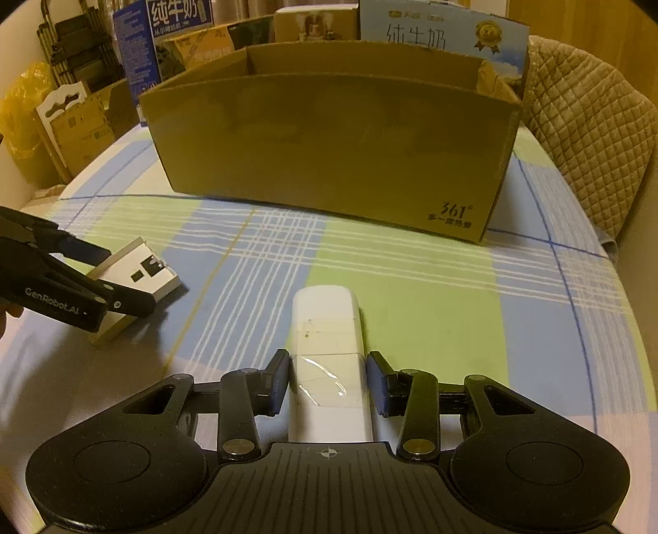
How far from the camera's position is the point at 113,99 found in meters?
0.785

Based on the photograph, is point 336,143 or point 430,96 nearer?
point 430,96

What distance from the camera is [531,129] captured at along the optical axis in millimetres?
469

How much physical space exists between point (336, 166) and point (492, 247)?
153 mm

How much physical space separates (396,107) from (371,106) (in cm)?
1.7

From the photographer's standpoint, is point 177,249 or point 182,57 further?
point 182,57

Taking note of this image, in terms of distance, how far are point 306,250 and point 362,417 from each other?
0.158 meters

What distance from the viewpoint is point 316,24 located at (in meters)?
0.347

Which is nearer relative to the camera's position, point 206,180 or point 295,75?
point 295,75

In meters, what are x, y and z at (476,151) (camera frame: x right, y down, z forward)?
(0.102, -0.092, 0.181)

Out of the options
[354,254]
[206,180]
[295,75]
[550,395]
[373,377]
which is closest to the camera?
[373,377]

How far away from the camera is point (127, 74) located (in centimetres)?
40.2

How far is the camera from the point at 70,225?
0.309 m

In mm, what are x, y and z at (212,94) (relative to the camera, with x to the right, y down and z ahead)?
(-95, -156, 205)

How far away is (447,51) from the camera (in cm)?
27.4

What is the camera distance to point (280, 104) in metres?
0.200

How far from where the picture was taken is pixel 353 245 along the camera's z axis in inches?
9.96

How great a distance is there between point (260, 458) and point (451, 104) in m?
0.207

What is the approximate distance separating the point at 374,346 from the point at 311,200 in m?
0.146

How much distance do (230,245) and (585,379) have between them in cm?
30.9

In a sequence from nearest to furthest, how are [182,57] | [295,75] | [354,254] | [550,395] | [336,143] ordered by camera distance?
[550,395] → [295,75] → [336,143] → [354,254] → [182,57]

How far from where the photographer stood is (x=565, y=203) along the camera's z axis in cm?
28.5

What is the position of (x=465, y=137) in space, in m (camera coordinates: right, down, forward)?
(0.092, -0.099, 0.176)
